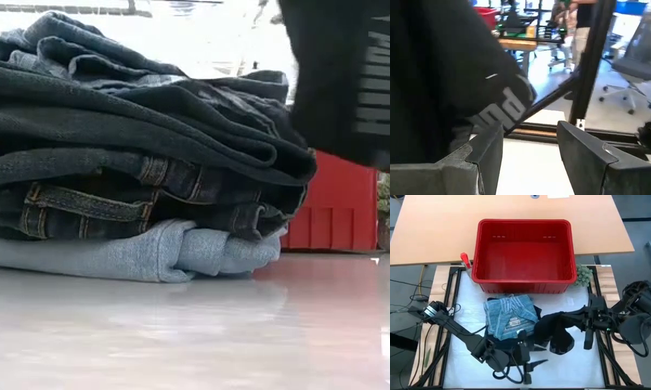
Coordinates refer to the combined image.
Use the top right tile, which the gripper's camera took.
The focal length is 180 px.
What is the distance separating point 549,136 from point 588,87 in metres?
0.208

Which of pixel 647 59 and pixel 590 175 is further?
pixel 647 59

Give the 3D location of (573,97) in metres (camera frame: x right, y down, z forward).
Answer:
(0.148, 0.001, 0.494)

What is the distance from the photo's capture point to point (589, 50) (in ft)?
1.426

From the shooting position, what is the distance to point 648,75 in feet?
6.507

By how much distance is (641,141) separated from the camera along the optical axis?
0.554 m

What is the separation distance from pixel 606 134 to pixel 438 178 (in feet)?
2.050

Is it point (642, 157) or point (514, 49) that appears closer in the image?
point (642, 157)

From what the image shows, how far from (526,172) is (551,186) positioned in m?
0.076

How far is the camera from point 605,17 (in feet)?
1.315

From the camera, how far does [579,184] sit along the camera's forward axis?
7.8 cm

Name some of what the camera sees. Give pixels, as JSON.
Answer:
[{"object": "garment", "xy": [409, 81]}]

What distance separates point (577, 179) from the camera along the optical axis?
81mm

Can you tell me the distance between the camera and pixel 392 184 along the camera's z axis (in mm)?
35

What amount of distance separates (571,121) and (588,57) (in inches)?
7.48

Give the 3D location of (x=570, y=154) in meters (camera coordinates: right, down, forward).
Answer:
(0.024, 0.028, 0.087)

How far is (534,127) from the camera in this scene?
2.009ft
